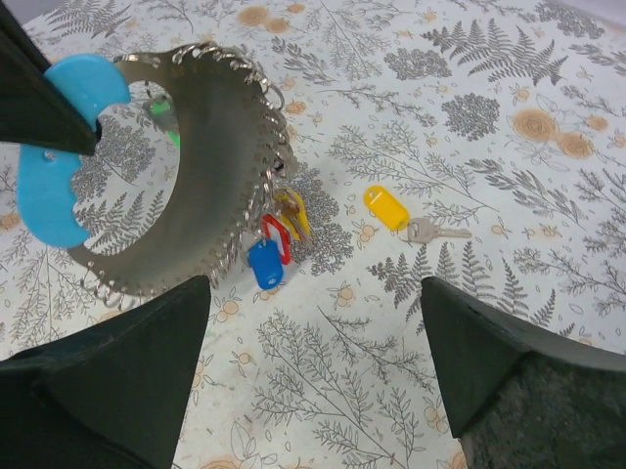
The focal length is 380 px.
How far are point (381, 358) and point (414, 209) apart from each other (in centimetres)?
13.2

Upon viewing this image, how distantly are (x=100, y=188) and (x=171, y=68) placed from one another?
0.24 m

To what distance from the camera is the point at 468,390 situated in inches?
4.11

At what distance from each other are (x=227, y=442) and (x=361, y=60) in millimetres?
396

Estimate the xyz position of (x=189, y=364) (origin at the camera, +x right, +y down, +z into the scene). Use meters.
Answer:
(-0.042, 0.042, 0.126)

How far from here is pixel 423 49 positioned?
0.43 meters

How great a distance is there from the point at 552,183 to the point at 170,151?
365 millimetres

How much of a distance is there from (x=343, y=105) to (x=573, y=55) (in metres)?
0.25

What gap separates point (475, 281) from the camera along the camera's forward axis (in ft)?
0.99

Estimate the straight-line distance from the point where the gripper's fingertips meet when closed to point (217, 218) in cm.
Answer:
10.4

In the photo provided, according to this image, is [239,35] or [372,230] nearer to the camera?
[372,230]

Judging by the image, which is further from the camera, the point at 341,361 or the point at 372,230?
the point at 372,230

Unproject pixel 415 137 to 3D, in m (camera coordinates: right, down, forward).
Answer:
(0.096, -0.099, 0.373)

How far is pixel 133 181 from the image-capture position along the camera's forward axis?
1.236 feet

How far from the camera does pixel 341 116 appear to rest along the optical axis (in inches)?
15.46

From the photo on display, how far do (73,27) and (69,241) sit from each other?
1.452 feet

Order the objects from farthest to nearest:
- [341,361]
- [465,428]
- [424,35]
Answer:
[424,35] → [341,361] → [465,428]

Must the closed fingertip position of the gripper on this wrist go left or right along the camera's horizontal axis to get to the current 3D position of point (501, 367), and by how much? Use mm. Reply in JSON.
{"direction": "right", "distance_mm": 42}

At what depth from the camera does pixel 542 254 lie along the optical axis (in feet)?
1.01

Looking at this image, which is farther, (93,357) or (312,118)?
(312,118)

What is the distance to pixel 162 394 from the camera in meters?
0.10

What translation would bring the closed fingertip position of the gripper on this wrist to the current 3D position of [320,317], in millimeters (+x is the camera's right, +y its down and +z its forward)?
(4, 43, 151)

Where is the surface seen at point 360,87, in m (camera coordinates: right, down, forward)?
(0.047, -0.163, 0.409)

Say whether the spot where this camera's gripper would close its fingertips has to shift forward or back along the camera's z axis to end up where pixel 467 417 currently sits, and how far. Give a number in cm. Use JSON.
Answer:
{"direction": "back", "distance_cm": 4.4}

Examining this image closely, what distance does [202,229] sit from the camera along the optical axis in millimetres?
232

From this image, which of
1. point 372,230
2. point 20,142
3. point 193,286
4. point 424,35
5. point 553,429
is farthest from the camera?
point 424,35

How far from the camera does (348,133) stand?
382mm
